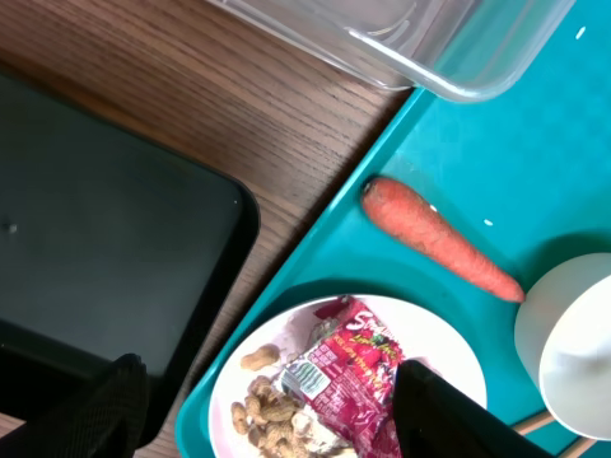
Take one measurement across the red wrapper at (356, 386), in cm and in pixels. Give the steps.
True span ≈ 7.1 cm
Edge pixels: (323, 424), (396, 342)
Apparent span = √((396 − 323)² + (424 − 342)²) = 110 px
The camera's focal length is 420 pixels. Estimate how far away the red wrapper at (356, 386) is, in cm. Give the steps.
Depth = focal length × true span / apparent span = 420 × 7.1 / 110 = 27.1 cm
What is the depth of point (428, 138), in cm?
24.5
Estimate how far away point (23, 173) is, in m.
0.242
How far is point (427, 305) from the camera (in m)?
0.276
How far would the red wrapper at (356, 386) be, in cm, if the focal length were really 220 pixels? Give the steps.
Depth = focal length × true span / apparent span = 220 × 7.1 / 110 = 14.2 cm
